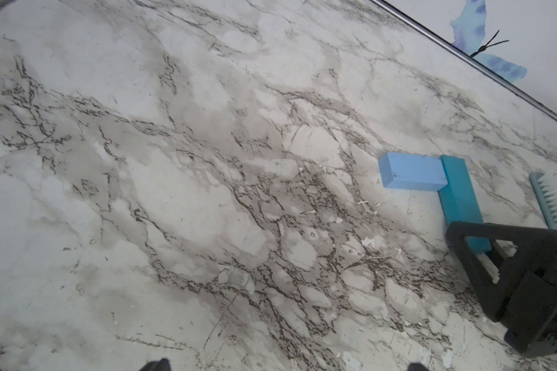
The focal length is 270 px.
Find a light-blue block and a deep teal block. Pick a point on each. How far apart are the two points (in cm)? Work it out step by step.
Light-blue block: at (410, 172), depth: about 24.3 cm
Deep teal block: at (457, 194), depth: about 24.9 cm
Offset across the image: about 5.0 cm
Depth offset = 24.9 - 24.3 = 0.6 cm
Straight-line distance = sqrt(offset across the image^2 + depth offset^2) = sqrt(5.0^2 + 0.6^2) = 5.0 cm
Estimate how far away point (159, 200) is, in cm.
19.3
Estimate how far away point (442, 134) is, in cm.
29.8
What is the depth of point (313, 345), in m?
0.185
